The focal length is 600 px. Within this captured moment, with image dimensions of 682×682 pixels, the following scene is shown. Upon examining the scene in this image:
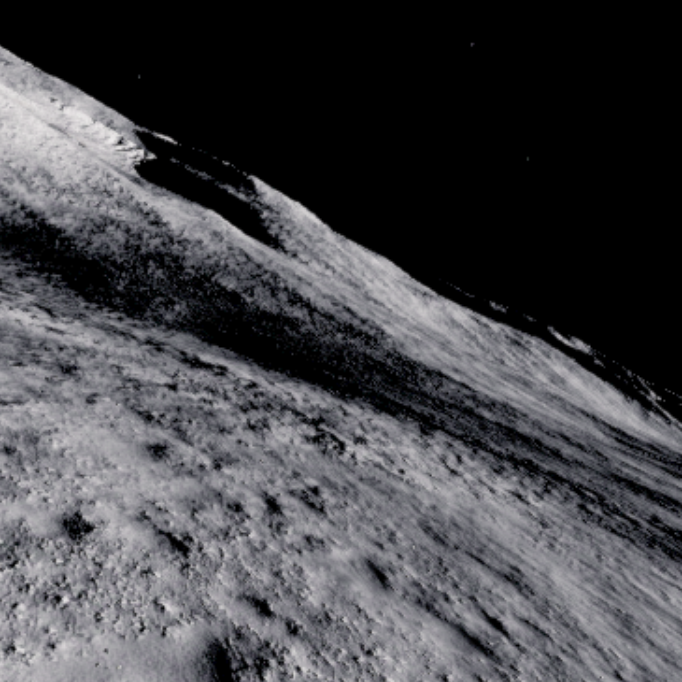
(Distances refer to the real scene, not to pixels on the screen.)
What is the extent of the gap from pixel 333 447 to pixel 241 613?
40.5 feet

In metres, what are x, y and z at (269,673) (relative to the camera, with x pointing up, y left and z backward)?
(-2.82, 0.57, -5.01)

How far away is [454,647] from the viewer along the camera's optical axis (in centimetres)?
702

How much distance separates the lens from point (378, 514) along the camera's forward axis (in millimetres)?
12021

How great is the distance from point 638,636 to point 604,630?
1199 millimetres

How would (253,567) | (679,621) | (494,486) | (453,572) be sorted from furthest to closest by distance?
(494,486)
(679,621)
(453,572)
(253,567)

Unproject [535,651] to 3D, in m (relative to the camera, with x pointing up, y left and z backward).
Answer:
(-4.39, -2.76, -7.96)

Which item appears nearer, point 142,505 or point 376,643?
point 376,643

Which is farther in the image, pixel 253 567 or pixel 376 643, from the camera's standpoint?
pixel 253 567

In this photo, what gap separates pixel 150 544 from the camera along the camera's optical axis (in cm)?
657

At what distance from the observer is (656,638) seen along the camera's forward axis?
11.4 m

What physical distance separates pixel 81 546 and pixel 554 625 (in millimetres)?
7539

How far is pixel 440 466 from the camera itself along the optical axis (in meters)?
23.9

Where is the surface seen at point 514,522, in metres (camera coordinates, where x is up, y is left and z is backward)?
(-5.75, -5.53, -18.02)

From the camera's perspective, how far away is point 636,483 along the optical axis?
1915 inches

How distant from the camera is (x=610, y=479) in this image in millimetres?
45133

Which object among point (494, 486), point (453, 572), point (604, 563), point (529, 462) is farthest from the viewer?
point (529, 462)

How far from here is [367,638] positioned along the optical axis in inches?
250

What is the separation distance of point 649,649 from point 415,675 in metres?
7.07

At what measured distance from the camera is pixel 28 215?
3208 inches

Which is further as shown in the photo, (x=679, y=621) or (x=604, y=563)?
(x=604, y=563)

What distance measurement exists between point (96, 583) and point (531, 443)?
49.6 meters

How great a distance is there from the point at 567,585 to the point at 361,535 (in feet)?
18.9
